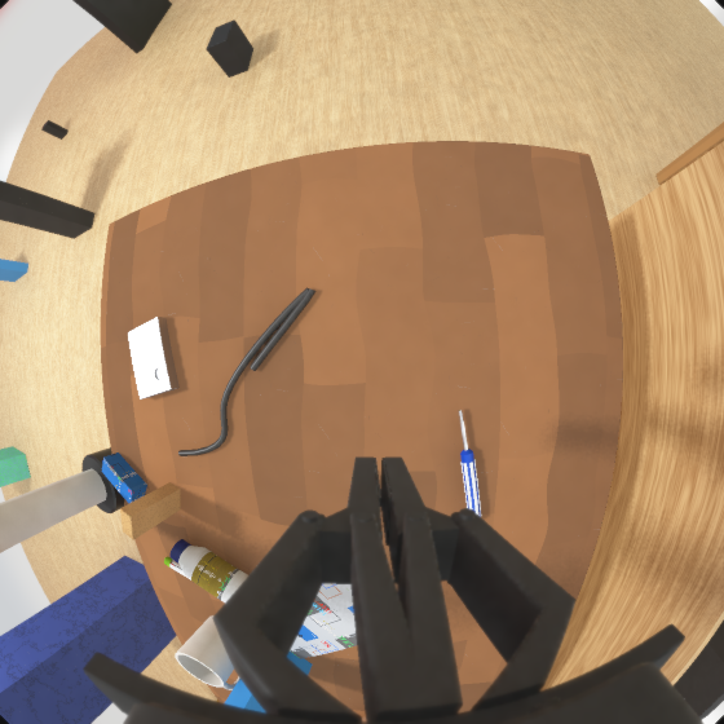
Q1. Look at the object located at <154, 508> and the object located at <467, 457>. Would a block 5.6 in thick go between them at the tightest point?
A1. yes

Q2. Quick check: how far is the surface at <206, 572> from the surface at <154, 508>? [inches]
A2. 3.5

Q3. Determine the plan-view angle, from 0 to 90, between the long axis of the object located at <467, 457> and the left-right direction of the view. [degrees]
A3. 78

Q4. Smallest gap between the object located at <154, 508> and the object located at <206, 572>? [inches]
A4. 1.2

